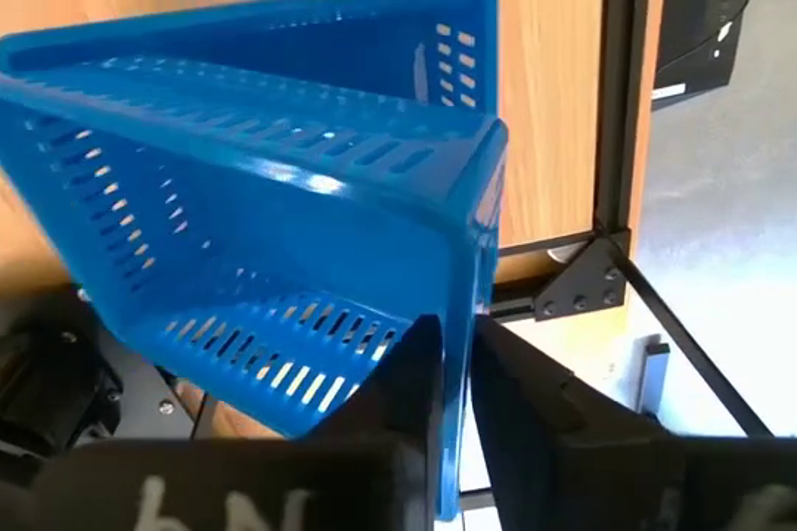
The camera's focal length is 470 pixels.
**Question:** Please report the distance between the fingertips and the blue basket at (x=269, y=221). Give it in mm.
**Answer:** approx. 93 mm

